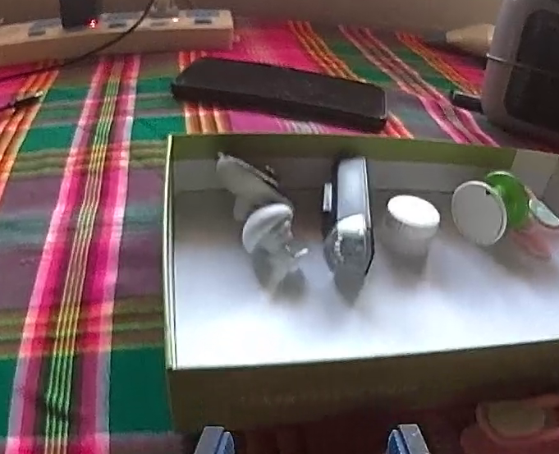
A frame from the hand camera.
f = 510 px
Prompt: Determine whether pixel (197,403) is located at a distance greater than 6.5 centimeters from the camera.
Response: yes

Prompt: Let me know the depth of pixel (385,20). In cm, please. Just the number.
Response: 62.9

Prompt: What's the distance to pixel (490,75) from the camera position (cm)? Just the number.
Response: 38.1

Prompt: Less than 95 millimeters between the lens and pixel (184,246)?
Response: no

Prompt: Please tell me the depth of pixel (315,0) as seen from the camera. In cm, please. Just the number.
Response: 60.2

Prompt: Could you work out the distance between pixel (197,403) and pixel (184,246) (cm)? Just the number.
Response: 9.8

